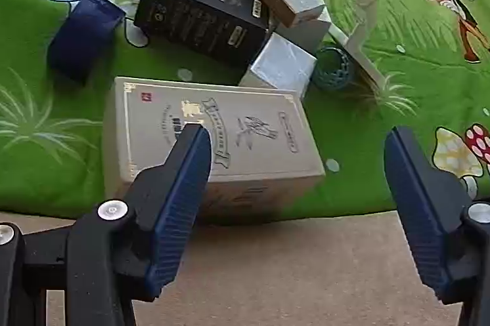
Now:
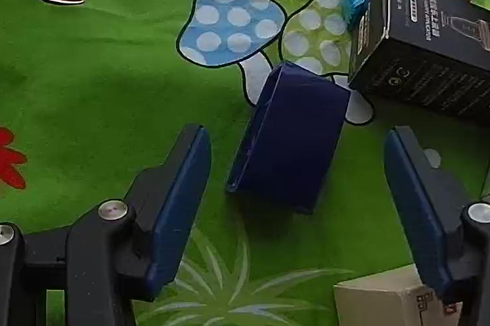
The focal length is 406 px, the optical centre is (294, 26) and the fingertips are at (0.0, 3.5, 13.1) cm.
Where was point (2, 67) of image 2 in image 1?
out of view
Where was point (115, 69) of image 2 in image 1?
out of view
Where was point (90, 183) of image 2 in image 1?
out of view
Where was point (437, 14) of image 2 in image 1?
out of view
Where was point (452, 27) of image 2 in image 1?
out of view
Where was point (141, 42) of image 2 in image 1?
out of view
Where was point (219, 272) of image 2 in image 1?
[32, 109]
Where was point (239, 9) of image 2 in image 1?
out of view
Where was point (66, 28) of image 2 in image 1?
out of view
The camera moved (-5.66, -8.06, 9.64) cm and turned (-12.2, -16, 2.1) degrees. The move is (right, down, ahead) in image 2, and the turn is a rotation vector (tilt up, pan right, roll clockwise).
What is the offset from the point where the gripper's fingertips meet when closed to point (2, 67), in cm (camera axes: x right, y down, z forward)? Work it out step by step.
In image 1: out of view, so can't triangulate
Estimated depth ≈ 11.9 cm
Right of the camera ≈ -10.6 cm
Down from the camera ≈ 1.5 cm
From the fingertips = (right, down, depth) - fingertips = (-10.6, 1.5, 11.9) - (0.0, 3.5, 13.1) = (-10.6, -2.0, -1.2) cm
Would closing now pinch that exact spot? no
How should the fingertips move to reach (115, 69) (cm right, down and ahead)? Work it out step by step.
In image 1: out of view, so can't triangulate
Estimated depth ≈ 14.3 cm
Right of the camera ≈ -6.8 cm
Down from the camera ≈ 1.6 cm
From the fingertips = (right, down, depth) - fingertips = (-6.8, 1.6, 14.3) - (0.0, 3.5, 13.1) = (-6.8, -1.9, 1.2) cm
Would closing now pinch that exact spot? no
